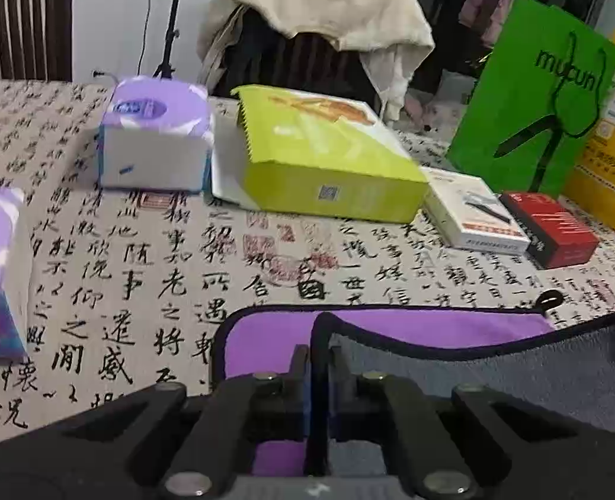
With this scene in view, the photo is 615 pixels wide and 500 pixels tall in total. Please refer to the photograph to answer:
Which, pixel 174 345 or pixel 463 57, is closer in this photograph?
pixel 174 345

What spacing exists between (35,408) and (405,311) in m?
0.264

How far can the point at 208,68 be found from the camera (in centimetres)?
123.3

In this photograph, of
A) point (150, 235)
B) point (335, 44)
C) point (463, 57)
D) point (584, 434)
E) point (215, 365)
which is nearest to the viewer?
point (584, 434)

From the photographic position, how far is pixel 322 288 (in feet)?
1.112

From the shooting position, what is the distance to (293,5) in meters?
1.155

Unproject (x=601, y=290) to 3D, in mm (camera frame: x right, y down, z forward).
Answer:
(354, 50, 447)

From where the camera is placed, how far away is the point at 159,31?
1457mm

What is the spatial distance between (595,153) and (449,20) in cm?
297.2

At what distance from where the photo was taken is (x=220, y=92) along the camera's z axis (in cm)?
128.6

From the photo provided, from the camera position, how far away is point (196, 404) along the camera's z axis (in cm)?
9.0

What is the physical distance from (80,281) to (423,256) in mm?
297

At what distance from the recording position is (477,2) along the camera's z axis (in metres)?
2.583

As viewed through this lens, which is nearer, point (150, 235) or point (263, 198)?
point (150, 235)

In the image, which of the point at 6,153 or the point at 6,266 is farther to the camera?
the point at 6,153

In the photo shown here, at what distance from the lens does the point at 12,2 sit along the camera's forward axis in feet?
2.025

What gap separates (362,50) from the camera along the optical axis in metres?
1.252

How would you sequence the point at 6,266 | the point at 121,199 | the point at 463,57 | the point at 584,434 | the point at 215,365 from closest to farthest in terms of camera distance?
1. the point at 584,434
2. the point at 6,266
3. the point at 215,365
4. the point at 121,199
5. the point at 463,57

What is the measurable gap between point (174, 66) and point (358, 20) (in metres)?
0.778

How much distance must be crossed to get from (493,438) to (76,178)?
0.407 meters

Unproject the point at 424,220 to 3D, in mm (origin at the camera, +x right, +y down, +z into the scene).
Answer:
(125, -31, 464)

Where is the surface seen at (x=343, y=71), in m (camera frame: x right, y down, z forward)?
(0.113, -0.564, 1.318)

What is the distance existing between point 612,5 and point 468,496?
111.03 inches
